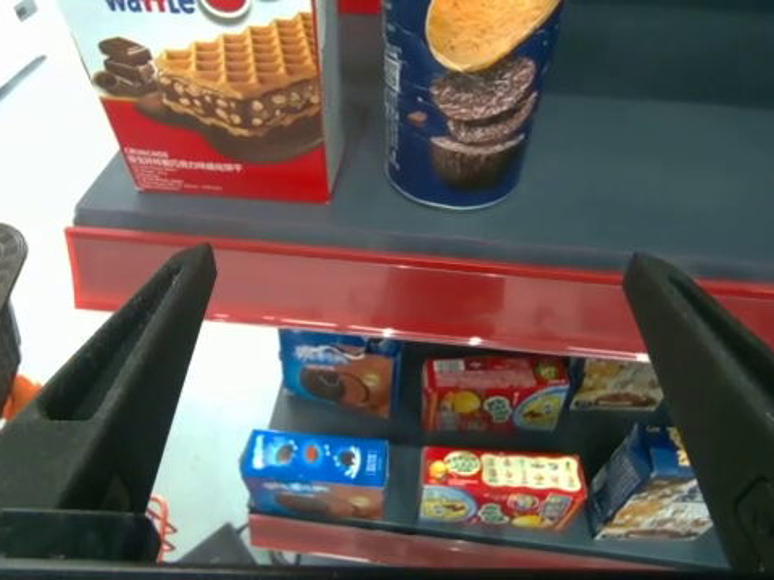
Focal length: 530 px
Which way, left or right, should the wafer box at 213,70 be dragged across the image to reach the orange box at 497,488?
Answer:
Right.
Which way in the image, up or down, should the robot move the orange box at 497,488 to put it at the wafer box at 213,70?
Answer:
Up.
In the picture, would the blue can at 465,58 be moved right or left to get to the wafer box at 213,70?
Answer:
Left.
With respect to the picture, does the orange box at 497,488 head down or up to reach the blue can at 465,58?
Answer:
Up.
